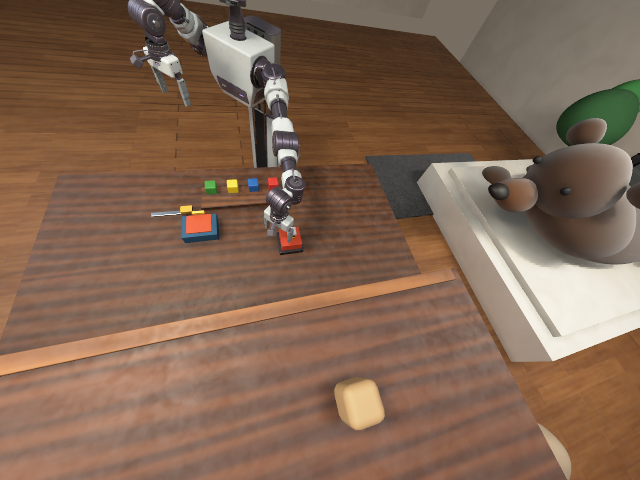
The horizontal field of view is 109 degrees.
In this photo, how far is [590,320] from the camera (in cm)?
173.3

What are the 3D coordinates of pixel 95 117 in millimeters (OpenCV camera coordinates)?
(-2252, -1229, 2280)

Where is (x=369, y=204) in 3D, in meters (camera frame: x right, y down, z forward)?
(0.283, -0.203, 1.297)

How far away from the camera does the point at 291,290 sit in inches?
38.63

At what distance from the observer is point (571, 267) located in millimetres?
1962

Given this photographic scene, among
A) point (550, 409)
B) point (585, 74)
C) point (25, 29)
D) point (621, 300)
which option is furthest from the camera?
point (585, 74)

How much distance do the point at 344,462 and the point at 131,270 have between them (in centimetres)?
97.1

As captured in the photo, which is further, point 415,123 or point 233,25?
point 415,123

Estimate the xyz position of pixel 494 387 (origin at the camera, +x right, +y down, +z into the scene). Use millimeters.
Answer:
(478, 404, 622)

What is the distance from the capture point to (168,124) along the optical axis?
2414mm

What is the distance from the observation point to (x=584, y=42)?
3008mm

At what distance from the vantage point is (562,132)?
243.5 cm

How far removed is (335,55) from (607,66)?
142.24 inches

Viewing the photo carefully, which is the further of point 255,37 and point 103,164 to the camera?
point 103,164

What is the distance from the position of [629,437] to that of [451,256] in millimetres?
1797

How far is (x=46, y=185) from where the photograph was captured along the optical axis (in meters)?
1.85

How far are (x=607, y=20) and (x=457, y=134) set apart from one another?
197.8 cm

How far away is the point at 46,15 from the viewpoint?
2.93 m

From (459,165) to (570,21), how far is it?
9.730ft

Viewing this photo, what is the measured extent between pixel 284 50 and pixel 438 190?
130.80 inches

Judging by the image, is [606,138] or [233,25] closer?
[233,25]

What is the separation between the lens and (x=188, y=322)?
21.83 inches

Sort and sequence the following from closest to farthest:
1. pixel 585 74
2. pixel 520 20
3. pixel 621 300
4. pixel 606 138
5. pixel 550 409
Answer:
pixel 550 409, pixel 621 300, pixel 606 138, pixel 585 74, pixel 520 20
